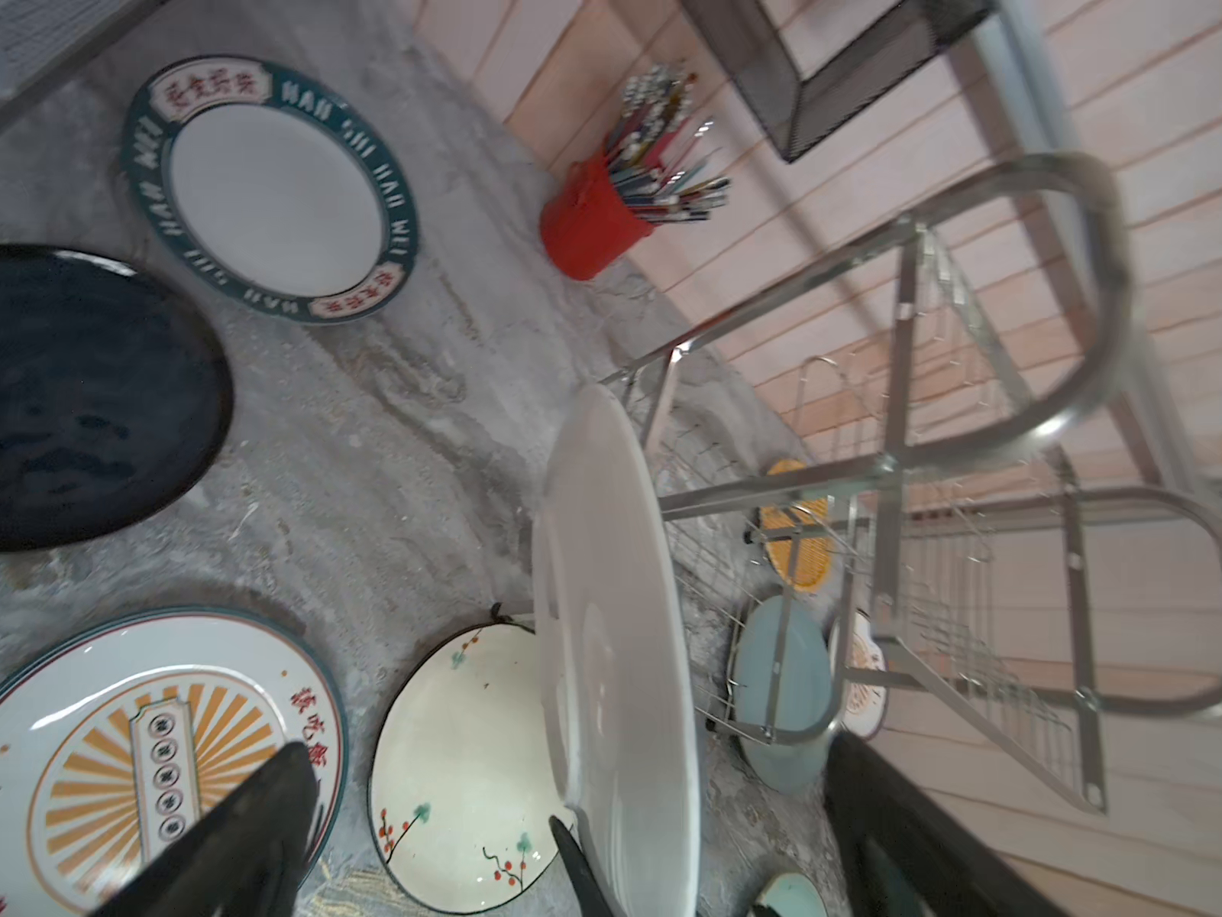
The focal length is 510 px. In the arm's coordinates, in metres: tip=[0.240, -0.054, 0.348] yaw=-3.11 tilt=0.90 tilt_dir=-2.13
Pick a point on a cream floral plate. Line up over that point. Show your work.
Cream floral plate: pixel (463, 797)
Spot straight below the gripper: (288, 657)
Error right in the picture: about 0.139 m
Error up in the picture: about -0.107 m
Picture right, in the arm's axes = (cos(yaw), sin(yaw)) = (cos(-3.11), sin(-3.11)) = (-1.000, -0.032)
Picture up, in the arm's axes = (-sin(yaw), cos(yaw)) = (0.032, -1.000)
Move = error right * picture right + error up * picture up = 0.139 * (-1.000, -0.032) + (-0.107) * (0.032, -1.000) = (-0.142, 0.103) m
Goal = tip + move = (0.240, -0.054) + (-0.142, 0.103) = (0.098, 0.049) m
Length of the move = sqrt((-0.142)^2 + 0.103^2) = 0.175 m
Lined up before the move (within 0.02 m)? 0.175 >= 0.02, so no
